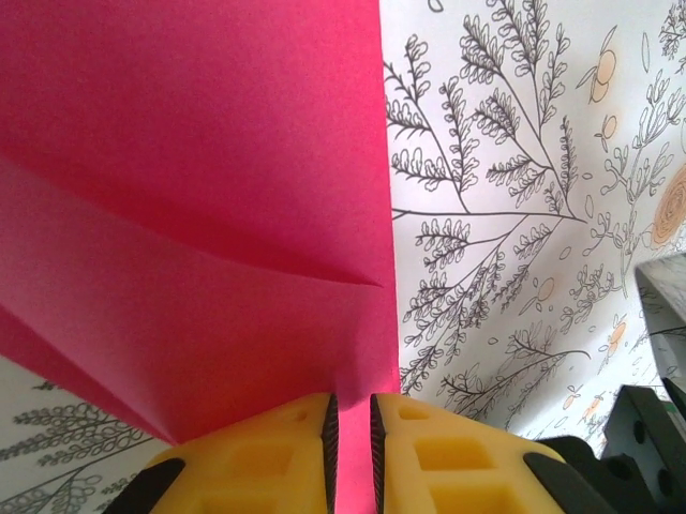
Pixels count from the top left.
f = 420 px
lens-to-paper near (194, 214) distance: 6.4 cm
